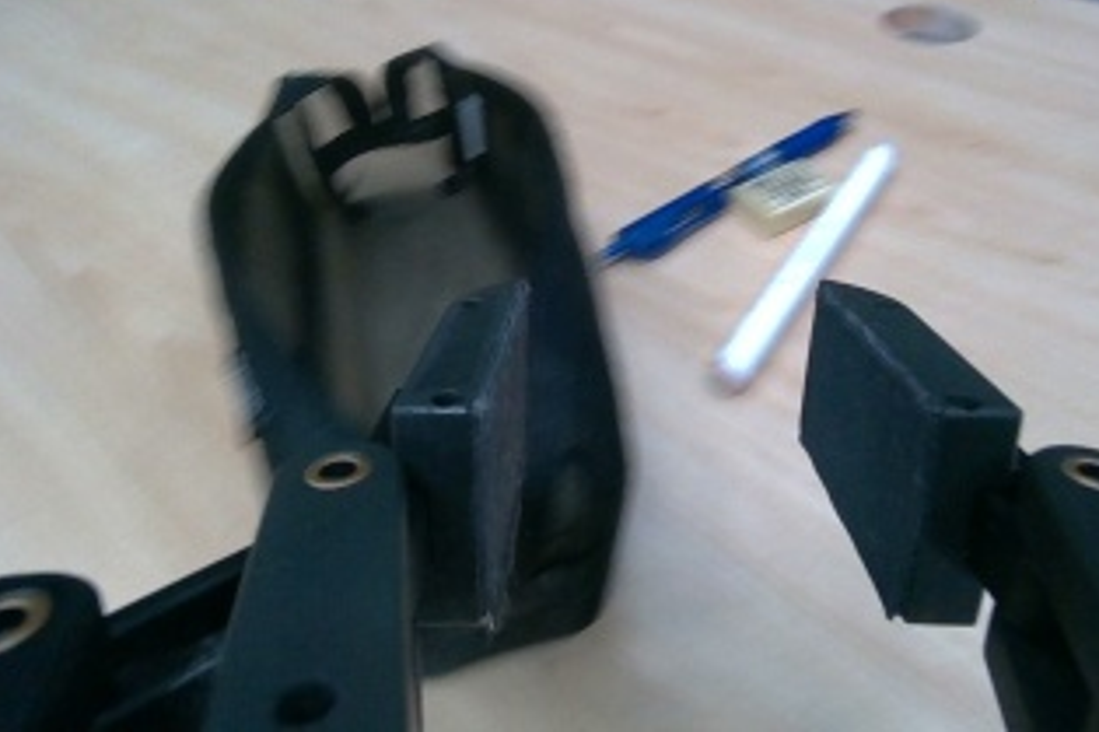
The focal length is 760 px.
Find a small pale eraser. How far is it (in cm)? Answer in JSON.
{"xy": [782, 194], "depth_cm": 29.3}
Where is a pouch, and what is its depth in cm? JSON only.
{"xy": [379, 278], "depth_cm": 27.9}
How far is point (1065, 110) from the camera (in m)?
0.353
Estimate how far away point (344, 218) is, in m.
0.301
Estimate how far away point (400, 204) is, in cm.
31.0
